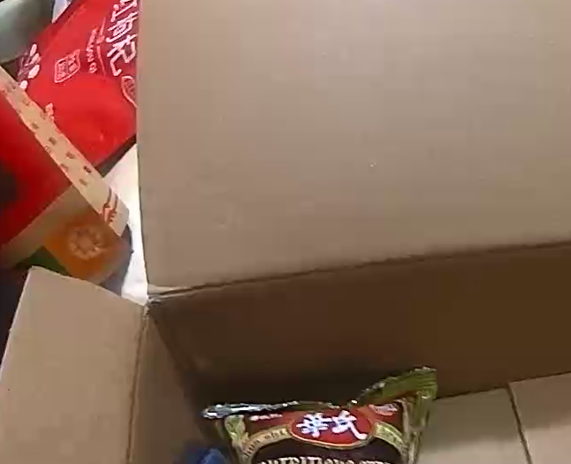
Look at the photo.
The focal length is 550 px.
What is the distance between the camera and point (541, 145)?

Estimated at 14.8 centimetres.

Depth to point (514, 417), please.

I'd estimate 19.0 centimetres.

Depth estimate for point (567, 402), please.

I'd estimate 18.9 centimetres.

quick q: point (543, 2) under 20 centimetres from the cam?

yes

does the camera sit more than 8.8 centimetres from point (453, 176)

yes

